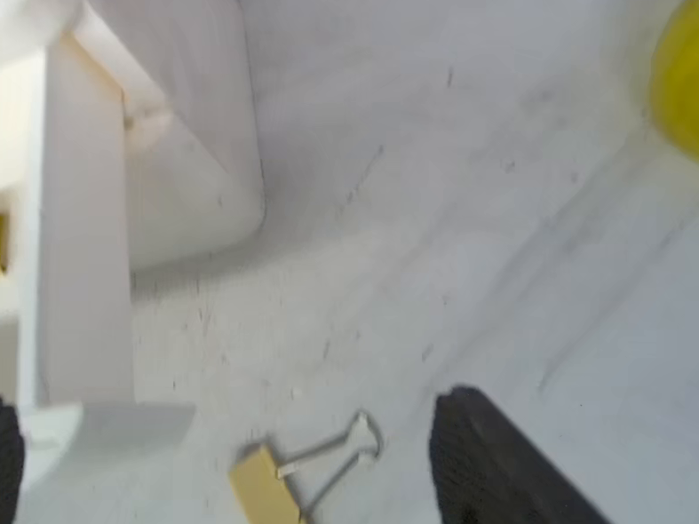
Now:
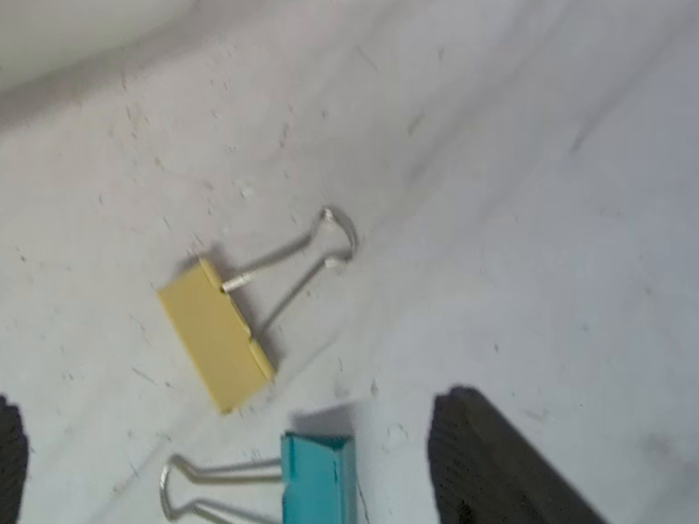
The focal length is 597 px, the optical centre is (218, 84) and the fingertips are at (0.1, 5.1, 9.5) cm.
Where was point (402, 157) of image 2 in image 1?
[417, 378]
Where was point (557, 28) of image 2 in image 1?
[527, 293]
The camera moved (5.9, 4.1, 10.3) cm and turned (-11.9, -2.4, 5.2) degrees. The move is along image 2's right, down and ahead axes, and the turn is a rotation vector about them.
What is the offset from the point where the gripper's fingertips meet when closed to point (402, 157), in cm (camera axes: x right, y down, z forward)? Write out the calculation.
Same point in image 1: (417, 378)
Lens distortion: small, but non-square pixels can throw off triangulation
Depth ≈ 24.0 cm
Right of the camera = (x − centre x) × depth / focal length = (402 − 218) × 24.0 / 597 = 7.4 cm
Down from the camera = (y − centre y) × depth / focal length = (157 − 84) × 24.0 / 597 = 2.9 cm
Offset = (right, down, depth) − fingertips = (7.4, 2.9, 24.0) − (0.1, 5.1, 9.5) = (7.3, -2.2, 14.5) cm
Between the fingers? no
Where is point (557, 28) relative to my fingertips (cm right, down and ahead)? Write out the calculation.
Same point in image 1: (527, 293)
Lens distortion: small, but non-square pixels can throw off triangulation
Depth ≈ 22.9 cm
Right of the camera = (x − centre x) × depth / focal length = (557 − 218) × 22.9 / 597 = 13.0 cm
Down from the camera = (y − centre y) × depth / focal length = (28 − 84) × 22.9 / 597 = -2.1 cm
Offset = (right, down, depth) − fingertips = (13.0, -2.1, 22.9) − (0.1, 5.1, 9.5) = (12.9, -7.2, 13.4) cm
Between the fingers? no
